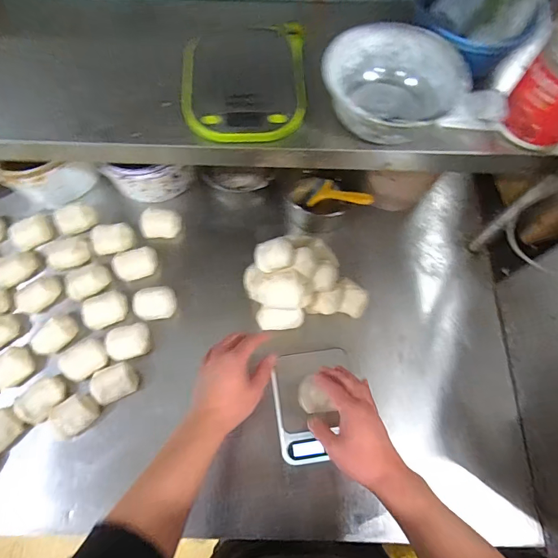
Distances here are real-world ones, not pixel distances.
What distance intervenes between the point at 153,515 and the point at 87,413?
0.33m

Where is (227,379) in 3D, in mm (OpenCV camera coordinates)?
(-64, 124, 468)

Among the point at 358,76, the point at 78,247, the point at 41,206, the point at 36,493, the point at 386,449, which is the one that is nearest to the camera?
the point at 386,449

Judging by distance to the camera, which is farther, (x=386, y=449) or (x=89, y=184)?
(x=89, y=184)

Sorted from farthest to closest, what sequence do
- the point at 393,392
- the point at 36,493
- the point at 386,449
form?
the point at 393,392, the point at 36,493, the point at 386,449

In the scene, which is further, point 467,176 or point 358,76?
point 467,176

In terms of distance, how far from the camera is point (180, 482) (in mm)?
386

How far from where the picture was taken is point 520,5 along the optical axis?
0.47 meters

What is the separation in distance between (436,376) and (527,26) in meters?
0.80

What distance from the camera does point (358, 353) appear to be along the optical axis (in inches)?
39.09

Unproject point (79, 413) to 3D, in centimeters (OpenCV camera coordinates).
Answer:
(-32.4, 21.8, 61.5)

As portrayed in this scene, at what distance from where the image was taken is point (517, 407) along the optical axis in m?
0.67

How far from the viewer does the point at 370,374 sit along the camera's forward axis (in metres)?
1.01

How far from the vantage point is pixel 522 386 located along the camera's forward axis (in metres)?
0.67

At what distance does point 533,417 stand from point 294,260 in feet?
1.60

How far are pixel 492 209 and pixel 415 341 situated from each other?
0.39 metres

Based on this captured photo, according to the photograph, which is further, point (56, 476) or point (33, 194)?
point (33, 194)

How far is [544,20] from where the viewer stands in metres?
0.49

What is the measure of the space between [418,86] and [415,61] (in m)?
0.03

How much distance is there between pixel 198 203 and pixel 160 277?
6.74 inches

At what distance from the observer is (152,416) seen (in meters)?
0.66

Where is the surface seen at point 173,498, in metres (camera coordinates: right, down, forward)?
(-0.105, 0.218, 0.375)

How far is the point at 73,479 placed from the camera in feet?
1.98
